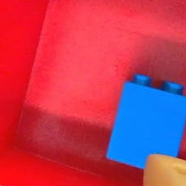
Estimate the blue brick located at (150, 124)'s real width, not how big it looks in the image. Use millimetres.
32 mm.
